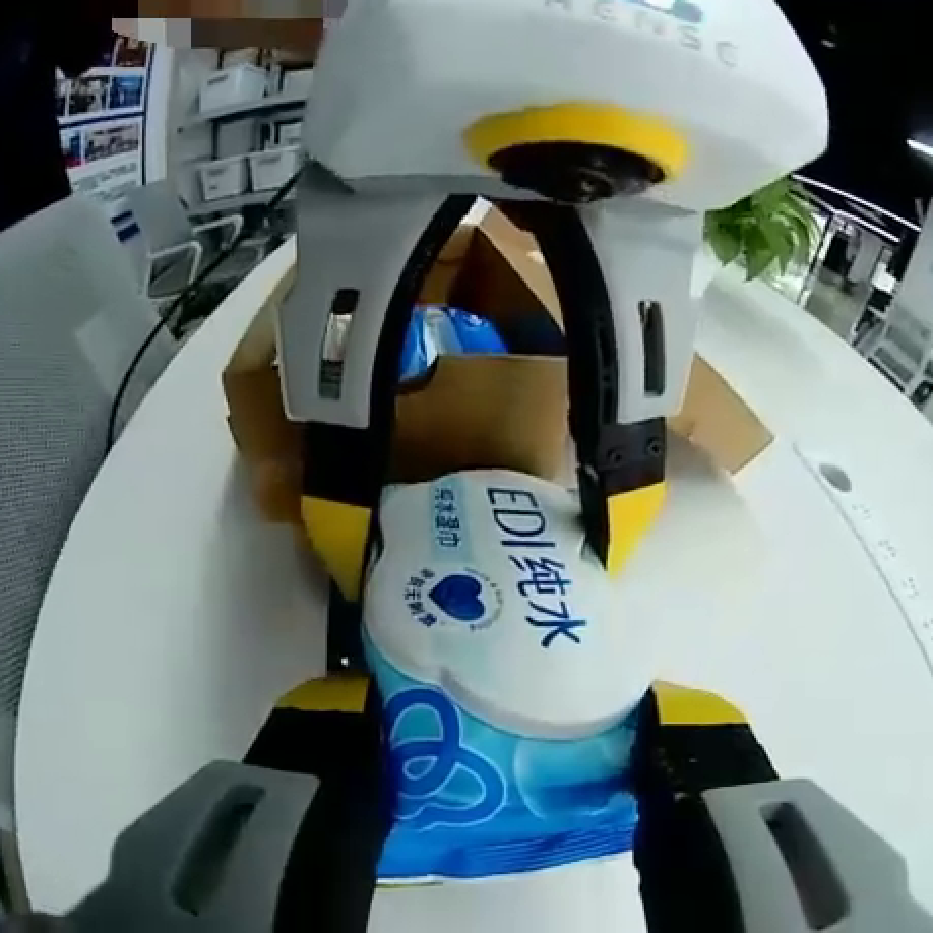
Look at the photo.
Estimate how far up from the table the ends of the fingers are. 4.6 cm
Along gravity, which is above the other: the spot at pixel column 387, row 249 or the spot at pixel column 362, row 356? The spot at pixel column 387, row 249
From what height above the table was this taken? 17.2 cm
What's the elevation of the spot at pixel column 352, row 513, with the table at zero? 8.2 cm
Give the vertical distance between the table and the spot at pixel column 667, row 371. 12.5 cm
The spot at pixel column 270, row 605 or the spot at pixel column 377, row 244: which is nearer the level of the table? The spot at pixel column 270, row 605
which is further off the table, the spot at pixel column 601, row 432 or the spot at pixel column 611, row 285 The spot at pixel column 611, row 285
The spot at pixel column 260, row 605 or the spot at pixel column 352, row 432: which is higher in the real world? The spot at pixel column 352, row 432
